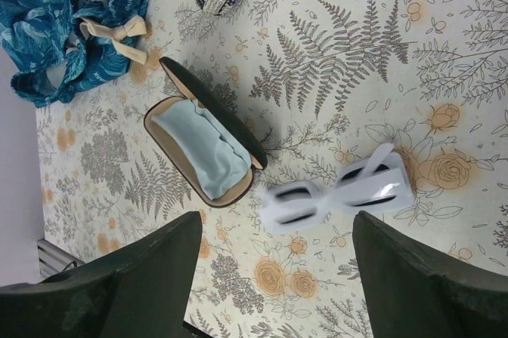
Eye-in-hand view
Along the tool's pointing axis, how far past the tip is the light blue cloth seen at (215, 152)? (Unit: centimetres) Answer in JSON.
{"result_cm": 15.9}
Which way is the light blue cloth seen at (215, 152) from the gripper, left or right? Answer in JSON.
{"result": "left"}
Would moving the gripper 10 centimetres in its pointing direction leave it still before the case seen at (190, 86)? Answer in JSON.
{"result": true}
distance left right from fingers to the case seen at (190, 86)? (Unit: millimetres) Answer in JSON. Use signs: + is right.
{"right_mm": -81}
